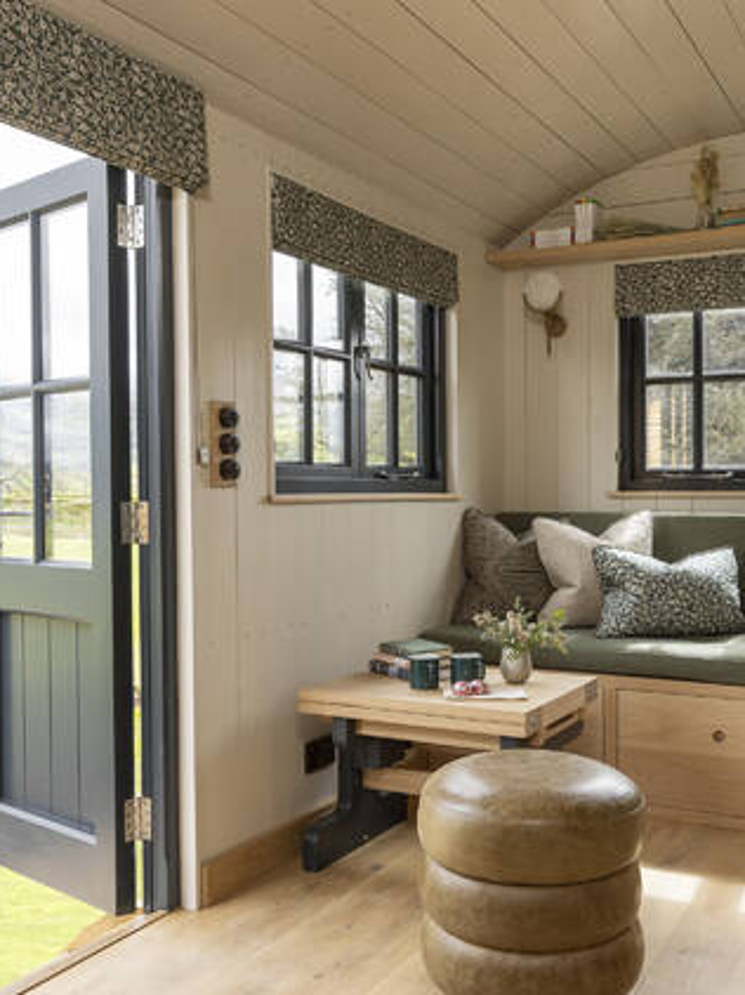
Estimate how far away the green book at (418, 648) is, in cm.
328.7
